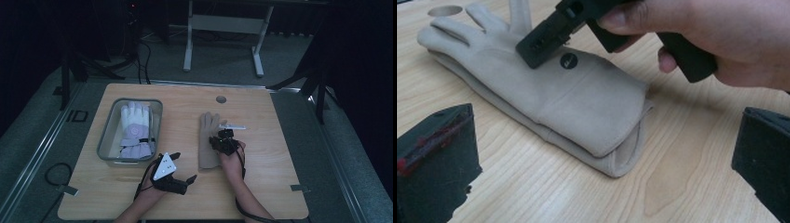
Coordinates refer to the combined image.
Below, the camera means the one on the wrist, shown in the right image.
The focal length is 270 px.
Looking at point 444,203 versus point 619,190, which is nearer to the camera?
point 444,203

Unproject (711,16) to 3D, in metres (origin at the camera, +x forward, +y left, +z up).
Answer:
(0.167, -0.071, 0.057)

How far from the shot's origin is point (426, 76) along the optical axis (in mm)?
263

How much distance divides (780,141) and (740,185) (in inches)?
4.77

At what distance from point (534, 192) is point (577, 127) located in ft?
0.167

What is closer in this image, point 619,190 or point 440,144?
point 440,144

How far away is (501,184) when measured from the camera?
0.173 m

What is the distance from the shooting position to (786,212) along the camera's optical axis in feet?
0.253

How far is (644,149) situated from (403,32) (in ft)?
1.118

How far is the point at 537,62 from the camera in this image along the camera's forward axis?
219 mm

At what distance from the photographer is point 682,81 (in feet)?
0.902

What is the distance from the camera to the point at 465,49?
9.49 inches

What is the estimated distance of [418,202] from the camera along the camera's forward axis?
62 millimetres

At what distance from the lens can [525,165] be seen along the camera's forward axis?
0.610 ft

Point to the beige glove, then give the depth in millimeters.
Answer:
(571, 101), 205 millimeters

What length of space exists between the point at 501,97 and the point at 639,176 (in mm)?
129

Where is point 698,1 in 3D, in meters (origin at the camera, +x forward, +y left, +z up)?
(0.166, -0.063, 0.066)

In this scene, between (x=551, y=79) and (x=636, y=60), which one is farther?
(x=636, y=60)
